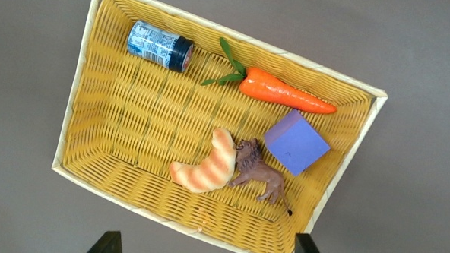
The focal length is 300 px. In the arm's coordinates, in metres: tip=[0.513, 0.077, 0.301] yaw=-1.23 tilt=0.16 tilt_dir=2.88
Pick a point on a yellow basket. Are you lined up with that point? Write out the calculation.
Yellow basket: pixel (84, 85)
Going straight down, the gripper lands at: (239, 124)
Gap right in the picture ≈ -0.213 m
Gap up in the picture ≈ 0.065 m
Picture right, in the arm's axes = (cos(yaw), sin(yaw)) = (cos(-1.23), sin(-1.23)) = (0.334, -0.942)
Picture up, in the arm's axes = (-sin(yaw), cos(yaw)) = (0.942, 0.334)
Move = gap right × picture right + gap up × picture up = -0.213 × (0.334, -0.942) + 0.065 × (0.942, 0.334) = (-0.010, 0.222) m
Goal = tip + move = (0.513, 0.077) + (-0.010, 0.222) = (0.503, 0.299) m
Length of the move = √((-0.010)² + 0.222²) = 0.222 m
Lined up (within 0.02 m)? 0.222 ≥ 0.02, so no
